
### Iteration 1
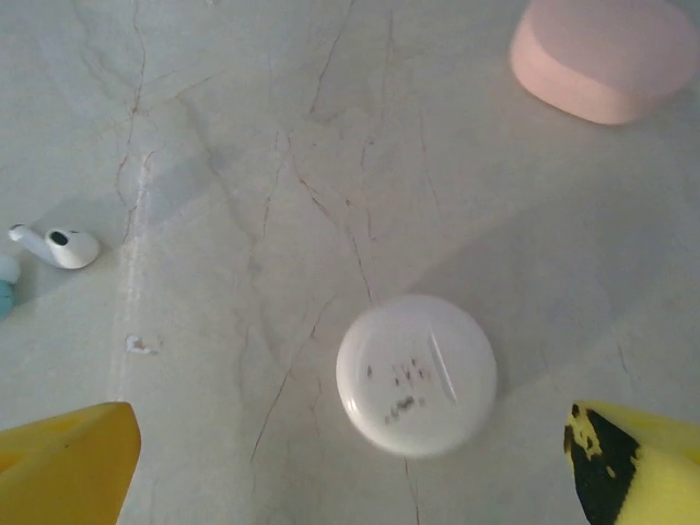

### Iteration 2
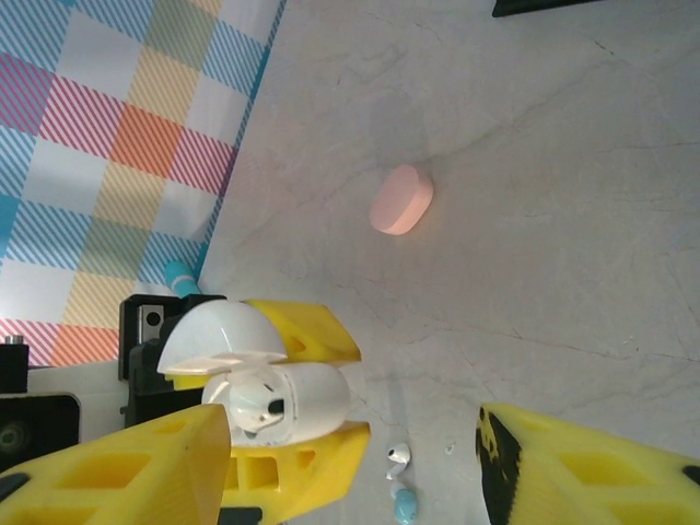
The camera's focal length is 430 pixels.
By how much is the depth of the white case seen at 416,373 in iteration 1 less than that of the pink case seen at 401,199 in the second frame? 215 mm
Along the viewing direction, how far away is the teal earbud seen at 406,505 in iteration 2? 300 mm
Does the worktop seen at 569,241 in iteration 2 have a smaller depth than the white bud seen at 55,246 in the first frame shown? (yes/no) no
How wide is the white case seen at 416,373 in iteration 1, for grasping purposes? 50 mm
